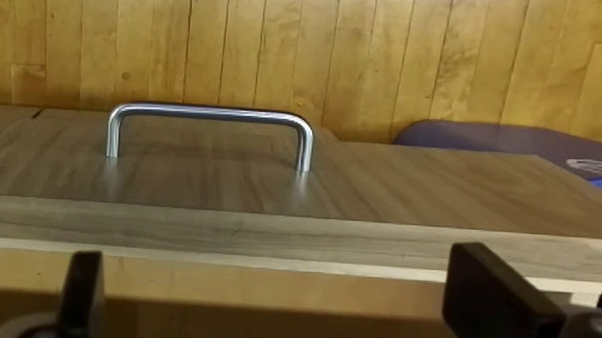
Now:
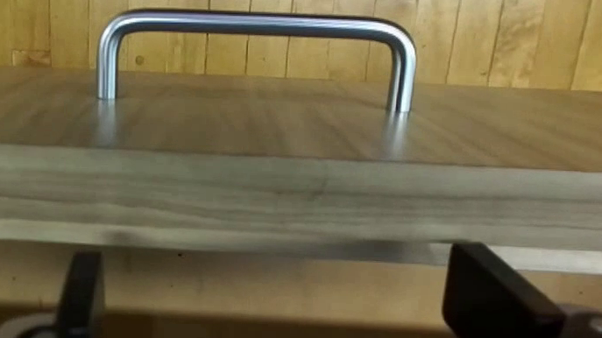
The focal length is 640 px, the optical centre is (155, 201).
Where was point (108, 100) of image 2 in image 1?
[113, 158]
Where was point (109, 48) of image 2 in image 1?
[114, 122]
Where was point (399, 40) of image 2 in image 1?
[302, 127]
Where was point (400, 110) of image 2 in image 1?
[303, 170]
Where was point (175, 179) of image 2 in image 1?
[156, 221]
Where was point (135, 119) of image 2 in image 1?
[132, 178]
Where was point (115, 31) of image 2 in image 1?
[119, 114]
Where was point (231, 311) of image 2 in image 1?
[193, 298]
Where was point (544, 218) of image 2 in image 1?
[363, 248]
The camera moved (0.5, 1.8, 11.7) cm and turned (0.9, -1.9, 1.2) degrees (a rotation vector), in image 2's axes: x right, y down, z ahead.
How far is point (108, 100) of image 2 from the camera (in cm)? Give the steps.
In image 1: (113, 158)
Lens distortion: small
Corrected for the turn = (113, 158) rotated by (-0.9, 1.9, -1.2) degrees = (134, 169)
Disparity in y = 169 - 100 = 69 px
Pixels from centre = 169 - 201 = -32 px
Depth = (focal length × move down - pixels from centre × move ahead) / disparity = (640 × 1.8 - (-32) × 11.7) / 69 = (1152 - (-374.4)) / 69 = 1526.4 / 69 = 22.1 cm
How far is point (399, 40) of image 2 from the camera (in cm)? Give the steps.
In image 1: (302, 127)
Lens distortion: small
Corrected for the turn = (302, 127) rotated by (-0.9, 1.9, -1.2) degrees = (323, 133)
Disparity in y = 133 - 40 = 93 px
Pixels from centre = 133 - 201 = -68 px
Depth = (focal length × move down - pixels from centre × move ahead) / disparity = (640 × 1.8 - (-68) × 11.7) / 93 = (1152 - (-795.6)) / 93 = 1947.6 / 93 = 20.9 cm
